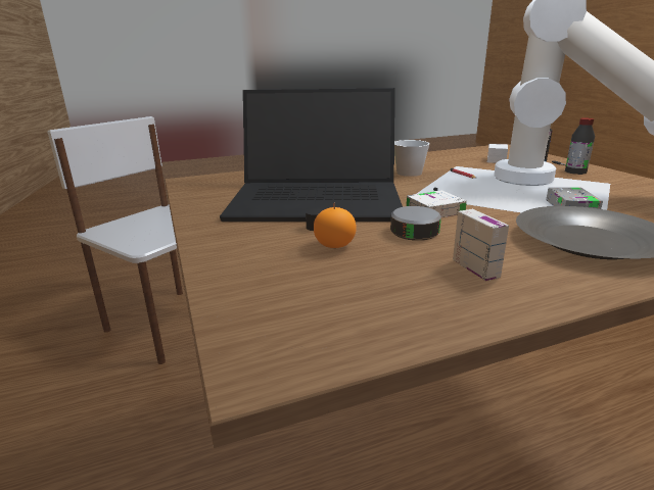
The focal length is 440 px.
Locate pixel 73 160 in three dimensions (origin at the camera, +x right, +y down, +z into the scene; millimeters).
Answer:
(-941, -312, 1628)

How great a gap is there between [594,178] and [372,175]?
0.55 meters

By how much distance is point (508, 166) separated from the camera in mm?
1049

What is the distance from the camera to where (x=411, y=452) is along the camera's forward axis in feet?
4.25

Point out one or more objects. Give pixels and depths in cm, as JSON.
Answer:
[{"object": "laptop", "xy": [317, 154], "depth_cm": 102.7}, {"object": "box", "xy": [572, 197], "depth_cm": 84.5}, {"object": "bottle", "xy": [580, 148], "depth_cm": 108.7}, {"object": "cup", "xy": [410, 156], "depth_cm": 109.0}]

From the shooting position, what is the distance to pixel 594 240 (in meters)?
0.72

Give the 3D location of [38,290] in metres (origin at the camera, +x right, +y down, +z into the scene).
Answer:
(-1.469, 0.231, 2.236)

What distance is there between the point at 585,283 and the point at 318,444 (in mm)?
991

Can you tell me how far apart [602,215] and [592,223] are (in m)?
0.03

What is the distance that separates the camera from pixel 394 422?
4.604 feet

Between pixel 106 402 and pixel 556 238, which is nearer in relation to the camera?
pixel 556 238

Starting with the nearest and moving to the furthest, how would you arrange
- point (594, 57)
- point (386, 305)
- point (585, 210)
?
point (386, 305) → point (585, 210) → point (594, 57)

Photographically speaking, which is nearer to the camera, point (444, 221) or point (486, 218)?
point (486, 218)

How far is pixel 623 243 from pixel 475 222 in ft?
0.95

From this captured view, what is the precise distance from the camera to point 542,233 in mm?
743

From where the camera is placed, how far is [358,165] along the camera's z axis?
1.03 meters

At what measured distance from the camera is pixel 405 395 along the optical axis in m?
1.51

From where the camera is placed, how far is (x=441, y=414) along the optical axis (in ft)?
4.68
